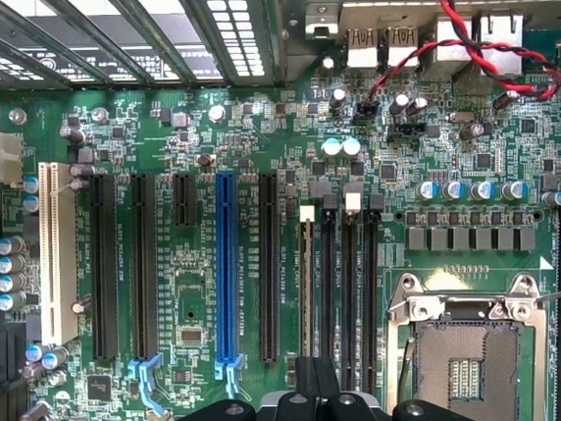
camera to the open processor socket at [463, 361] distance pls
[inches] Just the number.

7.2

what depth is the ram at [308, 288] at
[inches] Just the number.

7.2

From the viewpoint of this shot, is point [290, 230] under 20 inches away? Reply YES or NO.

YES

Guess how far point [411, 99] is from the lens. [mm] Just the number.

187

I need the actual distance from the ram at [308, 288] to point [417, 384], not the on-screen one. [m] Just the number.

0.072

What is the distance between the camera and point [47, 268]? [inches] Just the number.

7.1

